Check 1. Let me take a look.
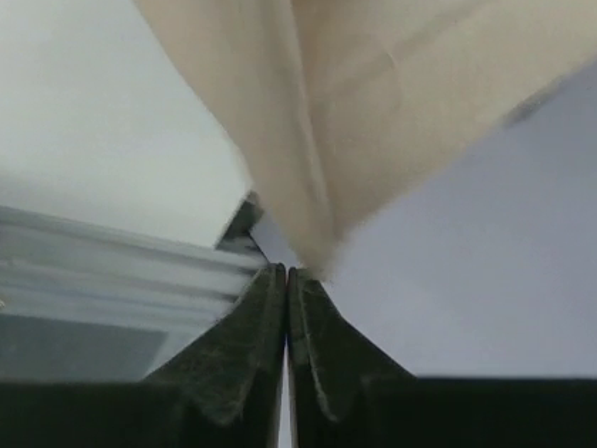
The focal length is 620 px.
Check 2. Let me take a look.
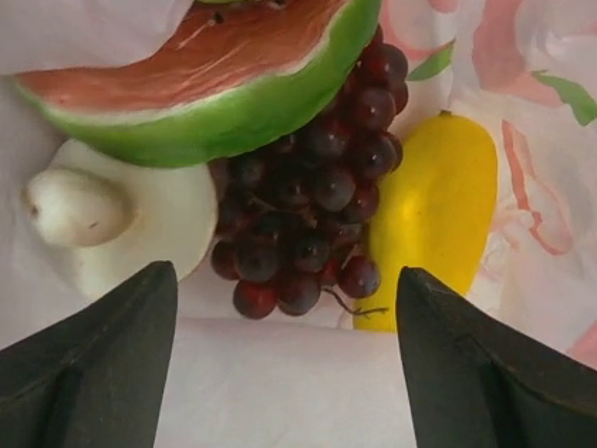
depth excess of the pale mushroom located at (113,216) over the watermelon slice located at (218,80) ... 3.0 centimetres
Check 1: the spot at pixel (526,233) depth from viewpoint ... 33.1 centimetres
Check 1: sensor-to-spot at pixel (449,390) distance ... 3.3 centimetres
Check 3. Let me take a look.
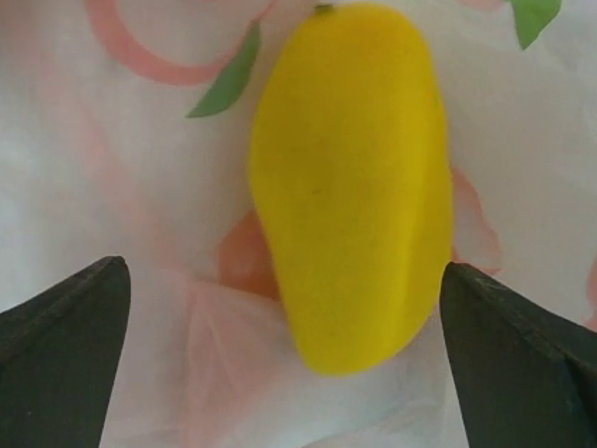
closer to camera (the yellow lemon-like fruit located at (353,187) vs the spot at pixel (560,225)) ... The yellow lemon-like fruit located at (353,187)
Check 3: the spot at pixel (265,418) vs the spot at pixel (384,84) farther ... The spot at pixel (265,418)
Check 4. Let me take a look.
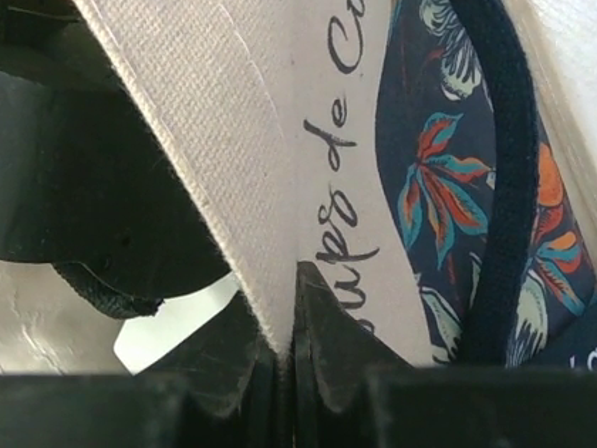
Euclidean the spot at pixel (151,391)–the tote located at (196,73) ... 8.3 centimetres
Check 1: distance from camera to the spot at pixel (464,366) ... 34.6 centimetres
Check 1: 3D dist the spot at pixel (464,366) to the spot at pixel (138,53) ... 25.6 centimetres
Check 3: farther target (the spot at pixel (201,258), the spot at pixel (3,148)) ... The spot at pixel (201,258)
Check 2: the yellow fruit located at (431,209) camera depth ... 29.3 centimetres
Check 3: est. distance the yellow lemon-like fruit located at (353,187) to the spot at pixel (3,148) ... 10.4 centimetres
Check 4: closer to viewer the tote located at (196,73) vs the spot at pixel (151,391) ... The spot at pixel (151,391)
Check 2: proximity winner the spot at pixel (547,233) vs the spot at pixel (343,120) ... The spot at pixel (343,120)
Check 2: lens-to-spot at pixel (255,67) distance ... 20.1 centimetres
